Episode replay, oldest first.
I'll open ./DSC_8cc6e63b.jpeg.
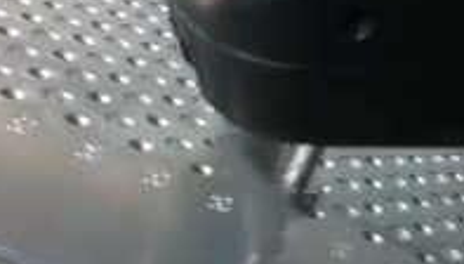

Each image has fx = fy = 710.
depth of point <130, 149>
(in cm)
around 22.6 centimetres
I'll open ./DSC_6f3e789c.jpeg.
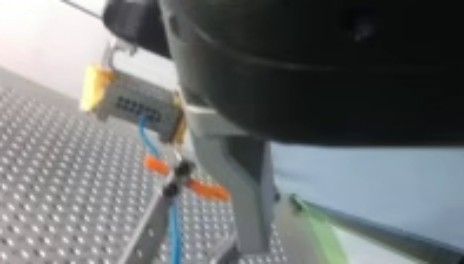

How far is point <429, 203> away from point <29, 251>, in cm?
around 70.7 centimetres
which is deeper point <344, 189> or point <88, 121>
point <344, 189>
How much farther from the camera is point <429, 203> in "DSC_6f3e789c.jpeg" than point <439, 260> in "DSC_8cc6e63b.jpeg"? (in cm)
81.2 centimetres
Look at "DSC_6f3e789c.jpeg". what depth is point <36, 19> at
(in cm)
around 129.2 centimetres
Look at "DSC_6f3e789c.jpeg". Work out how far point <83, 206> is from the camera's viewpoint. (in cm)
around 57.7 centimetres
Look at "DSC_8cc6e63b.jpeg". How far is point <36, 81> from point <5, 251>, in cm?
around 8.7 centimetres
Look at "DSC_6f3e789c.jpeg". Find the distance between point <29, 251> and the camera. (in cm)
around 47.6 centimetres
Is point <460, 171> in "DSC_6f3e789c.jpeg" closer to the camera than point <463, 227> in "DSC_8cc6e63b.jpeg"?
no
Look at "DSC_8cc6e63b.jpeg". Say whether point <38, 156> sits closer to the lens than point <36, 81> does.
yes
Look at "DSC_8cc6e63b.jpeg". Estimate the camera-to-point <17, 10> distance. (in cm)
around 28.7 centimetres
